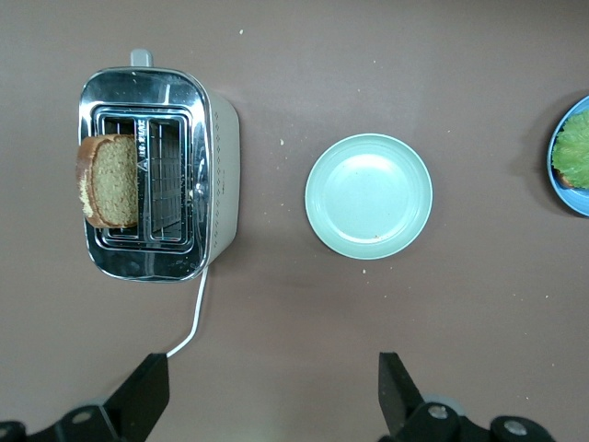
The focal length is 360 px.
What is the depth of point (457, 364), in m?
0.628
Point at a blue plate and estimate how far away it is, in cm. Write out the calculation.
Pixel: (369, 193)
Edges: (306, 196), (432, 196)
Span in the image = 432 - 306 = 126 px
True span ~ 19.7 cm
Distance from the camera = focal length * true span / span in the image = 360 * 19.7 / 126 = 56.3 cm
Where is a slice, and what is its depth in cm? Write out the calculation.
Pixel: (107, 157)
Edges: (105, 135), (108, 227)
Span in the image = sqrt((108 - 105)**2 + (227 - 135)**2) = 92 px
True span ~ 9.9 cm
Distance from the camera = focal length * true span / span in the image = 360 * 9.9 / 92 = 38.7 cm
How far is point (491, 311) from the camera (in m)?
0.608
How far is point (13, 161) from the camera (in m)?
0.593
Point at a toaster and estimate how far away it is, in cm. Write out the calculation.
Pixel: (182, 124)
Edges: (157, 68), (162, 281)
Span in the image = sqrt((162 - 157)**2 + (281 - 68)**2) = 213 px
True span ~ 24.3 cm
Distance from the camera = focal length * true span / span in the image = 360 * 24.3 / 213 = 41.1 cm
